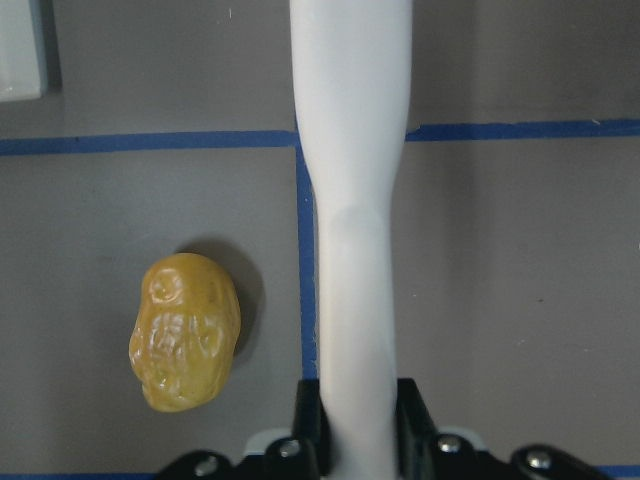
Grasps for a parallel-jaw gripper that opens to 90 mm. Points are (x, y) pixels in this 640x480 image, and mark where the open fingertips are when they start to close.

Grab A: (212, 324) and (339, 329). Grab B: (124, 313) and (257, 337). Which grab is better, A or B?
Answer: B

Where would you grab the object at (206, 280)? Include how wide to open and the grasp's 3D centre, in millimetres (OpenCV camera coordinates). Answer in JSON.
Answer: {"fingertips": [[125, 316], [256, 337]], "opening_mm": 81, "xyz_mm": [-80, 53, 285]}

